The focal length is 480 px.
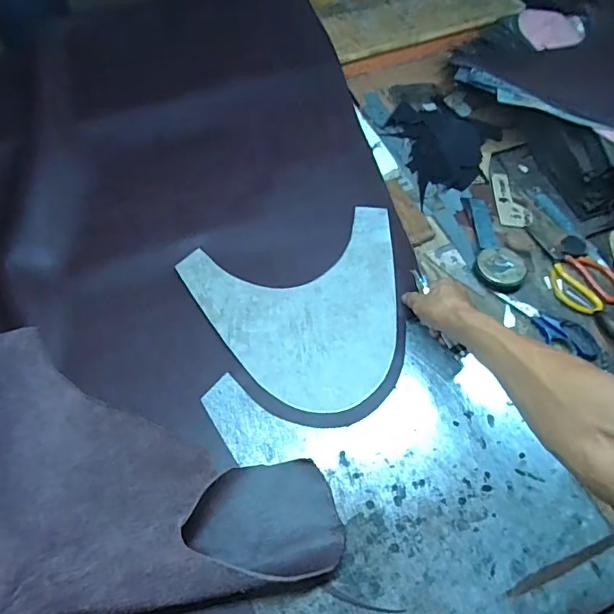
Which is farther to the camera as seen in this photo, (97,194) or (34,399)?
(97,194)

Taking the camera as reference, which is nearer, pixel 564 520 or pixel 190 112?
pixel 564 520

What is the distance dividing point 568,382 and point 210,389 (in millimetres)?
423

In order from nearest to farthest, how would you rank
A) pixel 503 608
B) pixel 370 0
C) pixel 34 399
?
1. pixel 503 608
2. pixel 34 399
3. pixel 370 0

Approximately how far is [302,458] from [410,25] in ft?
3.049

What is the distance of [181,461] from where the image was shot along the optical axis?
585mm

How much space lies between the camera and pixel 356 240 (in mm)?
761

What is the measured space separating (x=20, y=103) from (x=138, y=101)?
223mm

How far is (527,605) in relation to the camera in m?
0.492

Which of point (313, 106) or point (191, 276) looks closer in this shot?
point (191, 276)

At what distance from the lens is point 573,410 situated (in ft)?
1.282

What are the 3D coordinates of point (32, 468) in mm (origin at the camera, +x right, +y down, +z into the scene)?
(-329, 194, 570)

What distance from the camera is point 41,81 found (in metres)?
0.856

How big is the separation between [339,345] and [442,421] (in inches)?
6.58

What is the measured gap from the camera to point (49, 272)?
0.705 m

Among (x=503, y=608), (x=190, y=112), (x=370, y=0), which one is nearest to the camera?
(x=503, y=608)

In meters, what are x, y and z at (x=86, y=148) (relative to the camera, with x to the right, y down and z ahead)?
(-0.370, -0.266, 0.799)

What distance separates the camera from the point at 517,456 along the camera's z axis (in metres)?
0.578

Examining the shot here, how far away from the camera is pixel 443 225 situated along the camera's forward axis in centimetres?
82.0

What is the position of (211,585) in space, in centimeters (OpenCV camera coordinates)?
(-9.6, 27.7, 47.5)

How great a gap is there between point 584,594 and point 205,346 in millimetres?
524

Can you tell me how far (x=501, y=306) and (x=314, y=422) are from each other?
34.7cm

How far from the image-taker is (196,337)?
2.219 ft
